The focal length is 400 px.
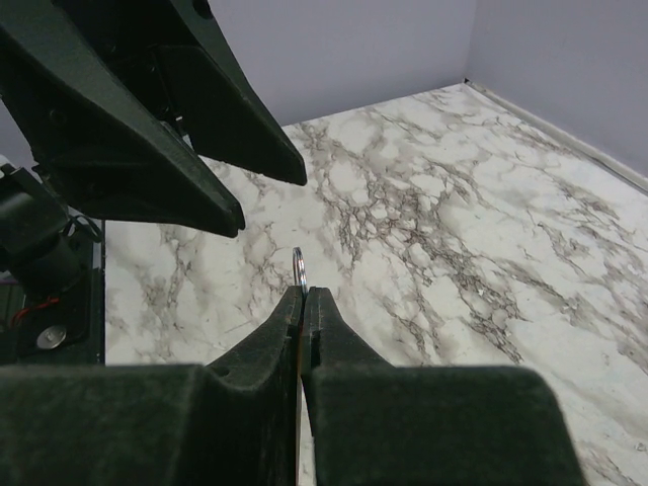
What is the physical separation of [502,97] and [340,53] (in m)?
0.332

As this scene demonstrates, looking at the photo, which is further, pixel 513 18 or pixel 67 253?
pixel 513 18

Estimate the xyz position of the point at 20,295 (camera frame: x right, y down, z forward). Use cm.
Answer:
(-36.9, 6.1, 47.6)

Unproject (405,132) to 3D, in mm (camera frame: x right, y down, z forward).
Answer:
(138, -195, 689)

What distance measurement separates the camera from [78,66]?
0.125 m

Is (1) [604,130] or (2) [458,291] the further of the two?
(1) [604,130]

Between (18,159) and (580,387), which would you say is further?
(18,159)

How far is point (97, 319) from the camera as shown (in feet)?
1.455

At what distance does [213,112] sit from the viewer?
169 millimetres

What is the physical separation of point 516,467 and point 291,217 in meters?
0.526

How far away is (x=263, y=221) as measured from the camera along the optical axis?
1.794ft

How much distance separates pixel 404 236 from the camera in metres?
0.510

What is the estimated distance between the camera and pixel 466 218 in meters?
0.526

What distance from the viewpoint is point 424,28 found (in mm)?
760

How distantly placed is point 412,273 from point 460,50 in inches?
23.41

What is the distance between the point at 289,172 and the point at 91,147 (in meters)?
0.075

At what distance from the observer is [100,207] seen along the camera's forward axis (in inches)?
6.32
